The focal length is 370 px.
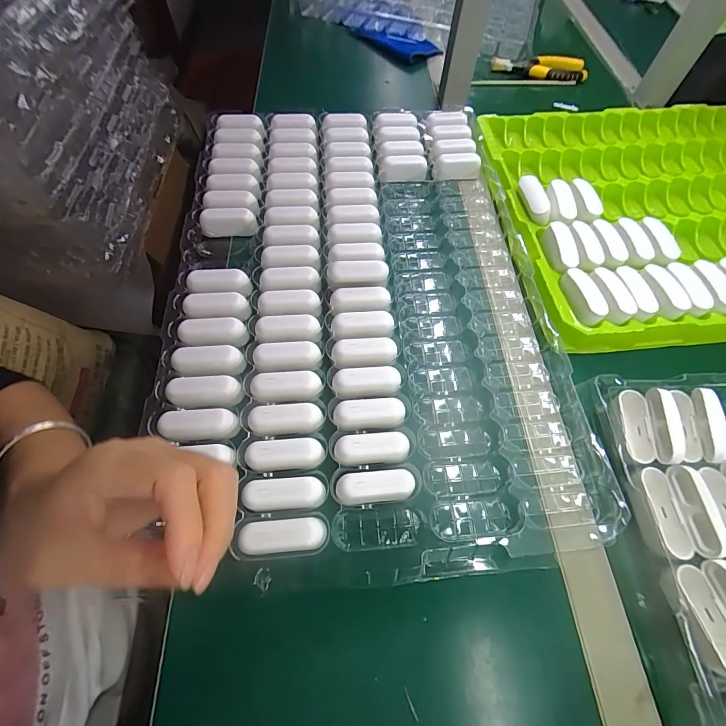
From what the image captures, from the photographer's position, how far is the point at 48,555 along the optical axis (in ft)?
0.560

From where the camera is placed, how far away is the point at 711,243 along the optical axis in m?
0.453

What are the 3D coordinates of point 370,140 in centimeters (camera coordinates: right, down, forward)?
(1.1, -31.0, 49.1)

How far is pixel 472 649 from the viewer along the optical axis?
0.276 metres

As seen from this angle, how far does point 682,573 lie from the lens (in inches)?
11.21

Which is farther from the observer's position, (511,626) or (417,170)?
(417,170)

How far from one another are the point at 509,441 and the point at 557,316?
145 mm

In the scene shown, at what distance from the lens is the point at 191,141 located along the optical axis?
129.0cm

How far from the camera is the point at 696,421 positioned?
32.6 centimetres

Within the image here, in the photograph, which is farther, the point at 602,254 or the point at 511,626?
the point at 602,254

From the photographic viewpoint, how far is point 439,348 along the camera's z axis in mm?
379

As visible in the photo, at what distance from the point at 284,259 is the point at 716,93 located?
733mm

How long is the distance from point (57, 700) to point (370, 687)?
217 mm

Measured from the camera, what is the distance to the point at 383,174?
1.532 feet

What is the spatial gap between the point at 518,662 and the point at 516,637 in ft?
0.047

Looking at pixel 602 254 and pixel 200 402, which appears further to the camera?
pixel 602 254

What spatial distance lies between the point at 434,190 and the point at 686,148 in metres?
0.391

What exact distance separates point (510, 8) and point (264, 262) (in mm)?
777

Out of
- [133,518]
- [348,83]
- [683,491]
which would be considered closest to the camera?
[133,518]

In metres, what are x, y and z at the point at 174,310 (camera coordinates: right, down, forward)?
(-0.185, -0.053, 0.361)

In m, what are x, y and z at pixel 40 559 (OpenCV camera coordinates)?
(-0.143, 0.086, 0.170)

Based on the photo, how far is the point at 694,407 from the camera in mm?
330

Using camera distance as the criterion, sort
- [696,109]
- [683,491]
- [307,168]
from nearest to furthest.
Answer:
[683,491]
[307,168]
[696,109]
